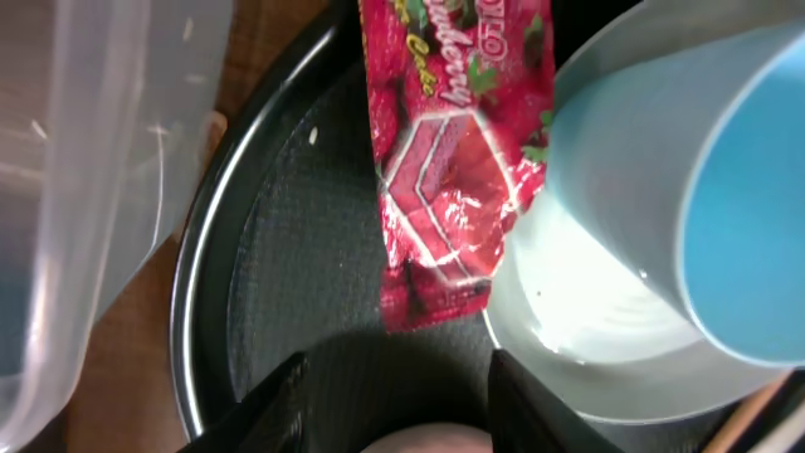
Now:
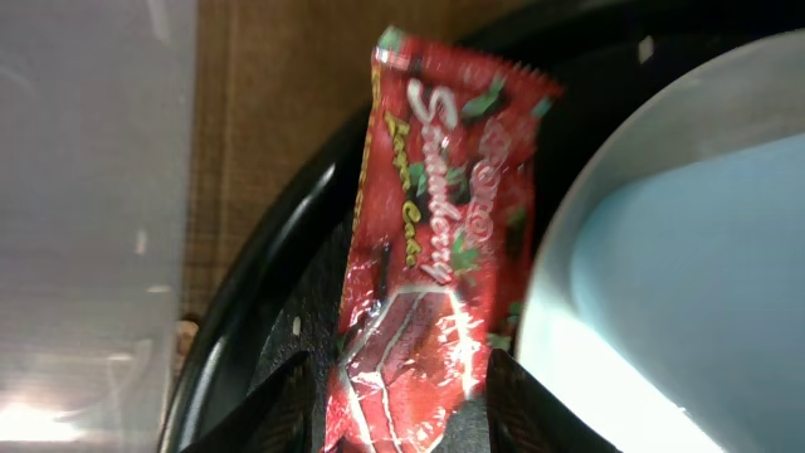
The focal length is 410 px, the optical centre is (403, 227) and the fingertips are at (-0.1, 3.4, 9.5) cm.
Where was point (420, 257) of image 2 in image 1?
[438, 86]
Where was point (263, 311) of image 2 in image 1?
[284, 120]
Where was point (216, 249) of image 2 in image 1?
[251, 54]
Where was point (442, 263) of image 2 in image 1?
[460, 88]
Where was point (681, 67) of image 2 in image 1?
out of view
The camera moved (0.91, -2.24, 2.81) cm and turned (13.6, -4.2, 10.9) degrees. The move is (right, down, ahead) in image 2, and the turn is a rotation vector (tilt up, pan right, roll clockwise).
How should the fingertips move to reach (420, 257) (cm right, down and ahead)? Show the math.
Match in image 1: (438, 86)
Lens distortion: small
Without the rotation = (438, 86) rotated by (-13.6, 4.2, -10.9) degrees = (449, 181)
Shift in y = 181 − 257 = -76 px
Pixels from centre = 181 − 227 = -46 px
Depth = (focal length × move down − pixels from centre × move ahead) / shift = (410 × (-2.24) − (-46) × 2.81) / (-76) = (-918.4 − (-129.26)) / (-76) = -789.14 / (-76) = 10.4 cm
Right of the camera = (x − centre x) × depth / focal length = (420 − 403) × 10.4 / 410 = 0.4 cm
Down from the camera = (y − centre y) × depth / focal length = (257 − 227) × 10.4 / 410 = 0.8 cm
Offset = (right, down, depth) − fingertips = (0.4, 0.8, 10.4) − (-0.1, 3.4, 9.5) = (0.5, -2.6, 0.9) cm
Between the fingers? no
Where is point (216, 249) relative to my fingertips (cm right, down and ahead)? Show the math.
Match in image 1: (251, 54)
Lens distortion: small
Without the rotation = (251, 54) rotated by (-13.6, 4.2, -10.9) degrees = (274, 188)
Shift in y = 188 − 249 = -61 px
Pixels from centre = 188 − 227 = -39 px
Depth = (focal length × move down − pixels from centre × move ahead) / shift = (410 × (-2.24) − (-39) × 2.81) / (-61) = (-918.4 − (-109.59)) / (-61) = -808.81 / (-61) = 13.3 cm
Right of the camera = (x − centre x) × depth / focal length = (216 − 403) × 13.3 / 410 = -6.1 cm
Down from the camera = (y − centre y) × depth / focal length = (249 − 227) × 13.3 / 410 = 0.7 cm
Offset = (right, down, depth) − fingertips = (-6.1, 0.7, 13.3) − (-0.1, 3.4, 9.5) = (-6.0, -2.7, 3.8) cm
Between the fingers? no
